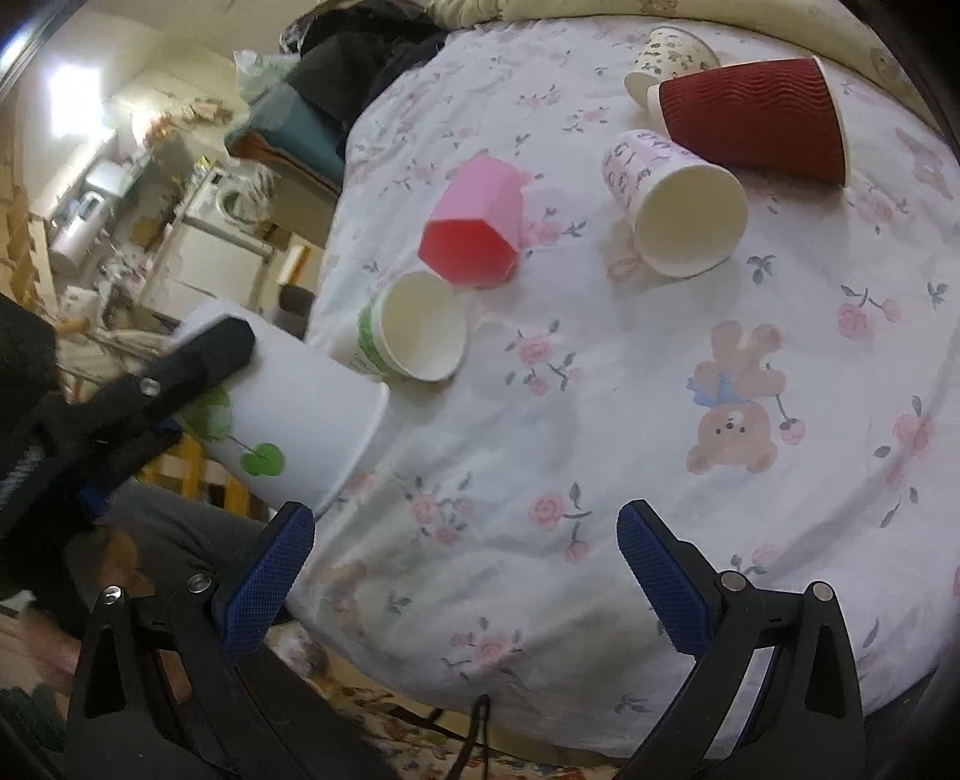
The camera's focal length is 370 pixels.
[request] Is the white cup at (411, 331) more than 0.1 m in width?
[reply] No
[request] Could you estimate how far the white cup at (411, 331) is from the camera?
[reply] 0.235 m
